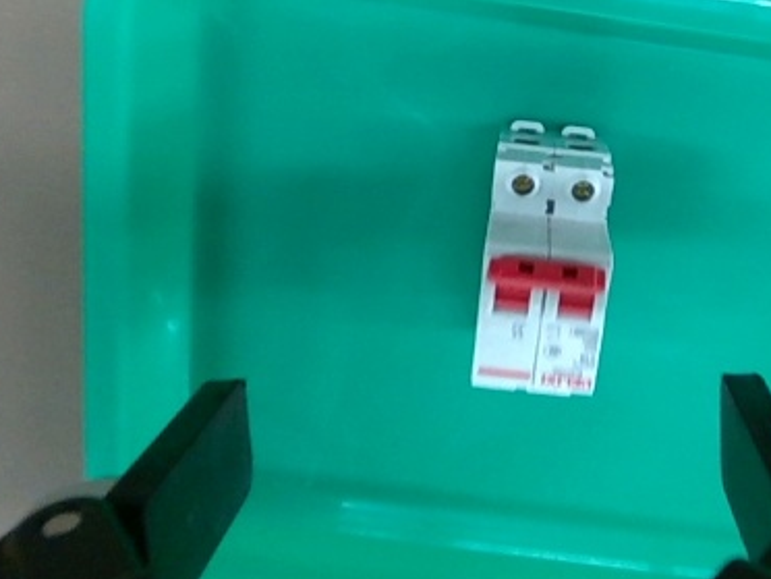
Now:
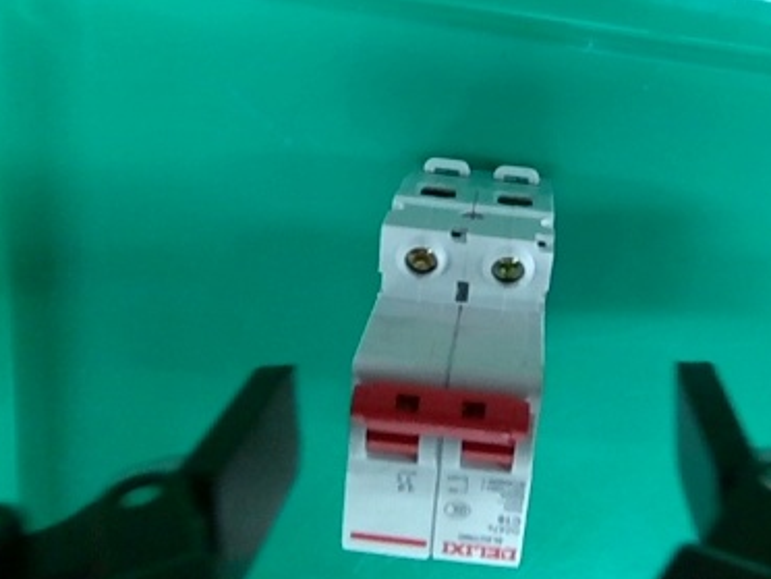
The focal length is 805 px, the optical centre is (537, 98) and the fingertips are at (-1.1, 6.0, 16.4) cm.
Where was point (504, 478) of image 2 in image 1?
[585, 327]
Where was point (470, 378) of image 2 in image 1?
[565, 254]
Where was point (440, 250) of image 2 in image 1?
[536, 176]
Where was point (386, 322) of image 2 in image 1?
[501, 225]
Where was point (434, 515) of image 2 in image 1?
[536, 355]
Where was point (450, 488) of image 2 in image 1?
[548, 335]
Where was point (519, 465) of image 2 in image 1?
[595, 318]
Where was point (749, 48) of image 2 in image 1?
[749, 38]
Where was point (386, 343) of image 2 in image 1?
[504, 235]
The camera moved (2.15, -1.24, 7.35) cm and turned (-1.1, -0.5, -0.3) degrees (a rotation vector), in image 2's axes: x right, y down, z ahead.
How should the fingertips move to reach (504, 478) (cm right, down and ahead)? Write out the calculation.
In image 1: (585, 327)
Lens distortion: small
With the camera's turn undone = (585, 327) rotated by (1.1, 0.5, 0.3) degrees = (591, 311)
Shift in y = 311 − 478 = -167 px
Pixels from centre = 311 − 98 = 213 px
Depth = (focal length × move down − pixels from centre × move ahead) ÷ shift = (805 × (-1.24) − 213 × 7.35) ÷ (-167) = (-998.2 − 1565.55) ÷ (-167) = -2563.75 ÷ (-167) = 15.4 cm
Right of the camera = (x − centre x) × depth ÷ focal length = (504 − 537) × 15.4 ÷ 805 = -0.6 cm
Down from the camera = (y − centre y) × depth ÷ focal length = (478 − 98) × 15.4 ÷ 805 = 7.3 cm
From the fingertips = (right, down, depth) − fingertips = (-0.6, 7.3, 15.4) − (-1.1, 6.0, 16.4) = (0.5, 1.3, -1.0) cm
Between the fingers? maybe
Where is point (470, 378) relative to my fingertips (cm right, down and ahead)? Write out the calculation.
In image 1: (565, 254)
Lens distortion: small
With the camera's turn undone = (565, 254) rotated by (1.1, 0.5, 0.3) degrees = (571, 238)
Shift in y = 238 − 378 = -140 px
Pixels from centre = 238 − 98 = 140 px
Depth = (focal length × move down − pixels from centre × move ahead) ÷ shift = (805 × (-1.24) − 140 × 7.35) ÷ (-140) = (-998.2 − 1029) ÷ (-140) = -2027.2 ÷ (-140) = 14.5 cm
Right of the camera = (x − centre x) × depth ÷ focal length = (470 − 537) × 14.5 ÷ 805 = -1.2 cm
Down from the camera = (y − centre y) × depth ÷ focal length = (378 − 98) × 14.5 ÷ 805 = 5.0 cm
From the fingertips = (right, down, depth) − fingertips = (-1.2, 5.0, 14.5) − (-1.1, 6.0, 16.4) = (-0.1, -1.0, -1.9) cm
Between the fingers? maybe
